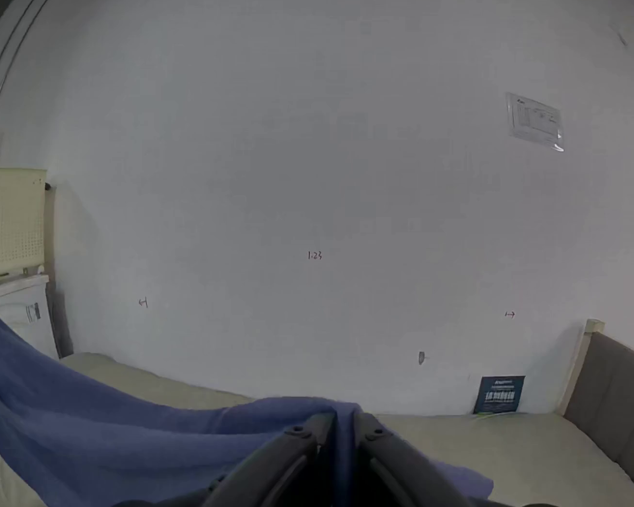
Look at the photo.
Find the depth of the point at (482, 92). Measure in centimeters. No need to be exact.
67

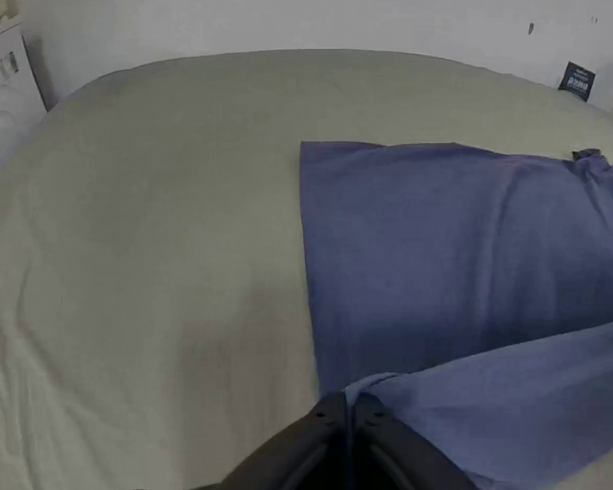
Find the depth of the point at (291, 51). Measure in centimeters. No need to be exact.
71

